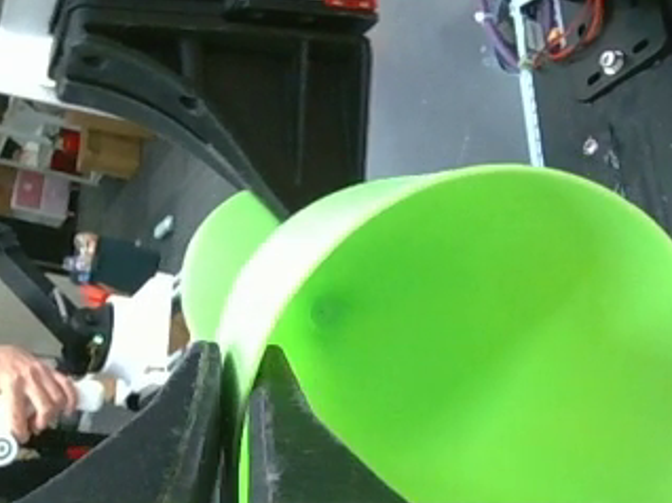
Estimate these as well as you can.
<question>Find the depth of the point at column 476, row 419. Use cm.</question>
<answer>Depth: 18.8cm.</answer>
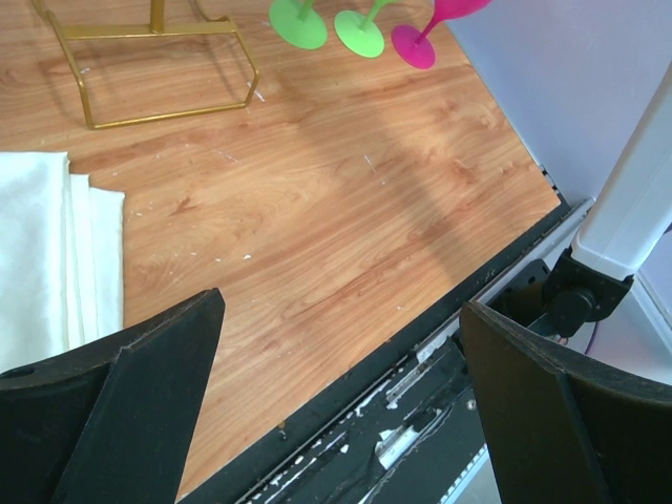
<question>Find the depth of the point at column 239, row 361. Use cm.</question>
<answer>Depth: 33.9cm.</answer>
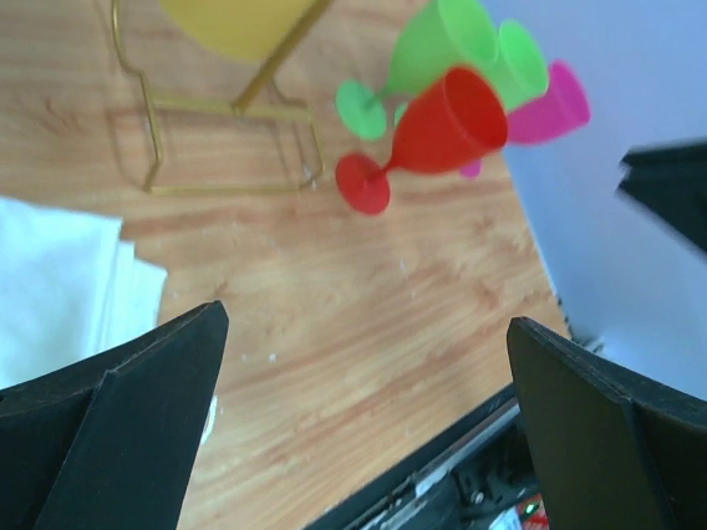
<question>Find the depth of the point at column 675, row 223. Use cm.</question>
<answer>Depth: 27.4cm.</answer>
